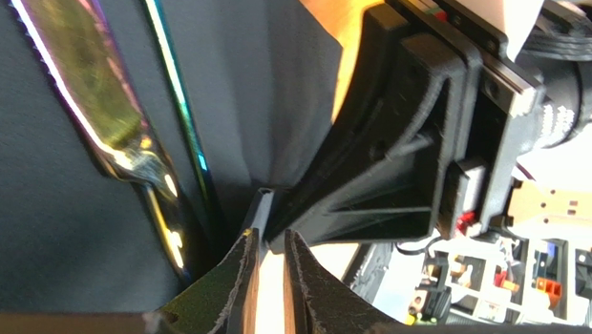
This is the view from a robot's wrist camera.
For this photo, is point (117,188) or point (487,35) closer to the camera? point (117,188)
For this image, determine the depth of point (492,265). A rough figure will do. 4195 millimetres
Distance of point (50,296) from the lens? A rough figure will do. 105 millimetres
